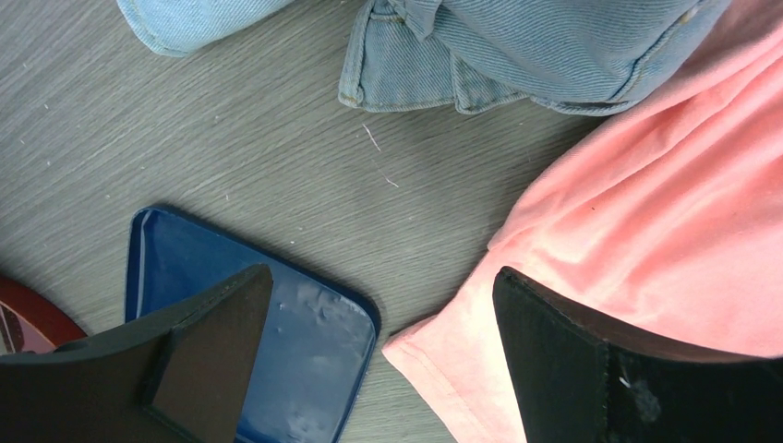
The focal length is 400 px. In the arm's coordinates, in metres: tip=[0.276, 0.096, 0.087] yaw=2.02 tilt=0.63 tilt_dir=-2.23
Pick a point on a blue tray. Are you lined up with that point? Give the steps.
Blue tray: at (319, 339)
Spot straight below the gripper: (424, 217)
Error right in the image ~ -0.070 m
Error up in the image ~ -0.092 m
Image right, in the arm's axes = (cos(yaw), sin(yaw)) = (cos(2.02), sin(2.02)) = (-0.434, 0.901)
Image up, in the arm's axes = (-sin(yaw), cos(yaw)) = (-0.901, -0.434)
Move = error right * image right + error up * image up = -0.070 * (-0.434, 0.901) + (-0.092) * (-0.901, -0.434) = (0.113, -0.023) m
Target = tip + move = (0.276, 0.096) + (0.113, -0.023) = (0.389, 0.073) m
Length of the move = sqrt(0.113**2 + (-0.023)**2) = 0.115 m
Lined up (within 0.02 m)? 0.115 >= 0.02, so no
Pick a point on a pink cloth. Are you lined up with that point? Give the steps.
Pink cloth: at (643, 228)
Spot straight below the gripper: (424, 217)
Error right in the image ~ 0.103 m
Error up in the image ~ 0.007 m (as if seen from straight overhead; perspective puts the point's pixel below the landing spot)
Image right, in the arm's axes = (cos(yaw), sin(yaw)) = (cos(2.02), sin(2.02)) = (-0.434, 0.901)
Image up, in the arm's axes = (-sin(yaw), cos(yaw)) = (-0.901, -0.434)
Move = error right * image right + error up * image up = 0.103 * (-0.434, 0.901) + 0.007 * (-0.901, -0.434) = (-0.051, 0.090) m
Target = tip + move = (0.276, 0.096) + (-0.051, 0.090) = (0.225, 0.186) m
Length of the move = sqrt((-0.051)**2 + 0.090**2) = 0.103 m
Lined up (within 0.02 m)? 0.103 >= 0.02, so no
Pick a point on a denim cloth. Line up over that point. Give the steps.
Denim cloth: at (580, 55)
Spot straight below the gripper: (424, 217)
Error right in the image ~ 0.060 m
Error up in the image ~ 0.076 m
Image right, in the arm's axes = (cos(yaw), sin(yaw)) = (cos(2.02), sin(2.02)) = (-0.434, 0.901)
Image up, in the arm's axes = (-sin(yaw), cos(yaw)) = (-0.901, -0.434)
Move = error right * image right + error up * image up = 0.060 * (-0.434, 0.901) + 0.076 * (-0.901, -0.434) = (-0.095, 0.021) m
Target = tip + move = (0.276, 0.096) + (-0.095, 0.021) = (0.181, 0.117) m
Length of the move = sqrt((-0.095)**2 + 0.021**2) = 0.097 m
Lined up already (within 0.02 m)? 0.097 >= 0.02, so no
